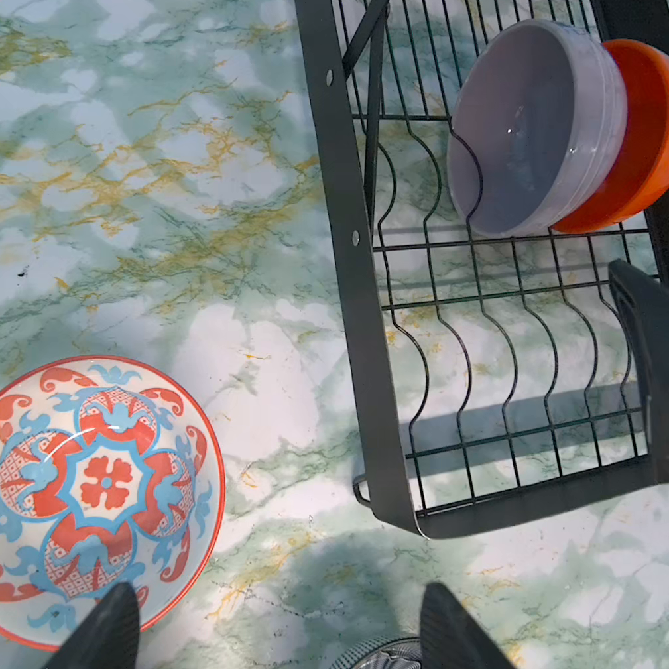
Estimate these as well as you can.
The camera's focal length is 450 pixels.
The left/right gap between the gripper fingers and the red-blue floral bowl @ (81, 498) measures 11 cm to the left.
In the wrist camera view, aligning the jaws with the orange bowl @ (653, 132) takes a move of 23 cm to the right and 8 cm up.
The sideways and vertical offset from the gripper's axis to the pale lilac bowl @ (522, 124) is 17 cm to the right and 8 cm up.
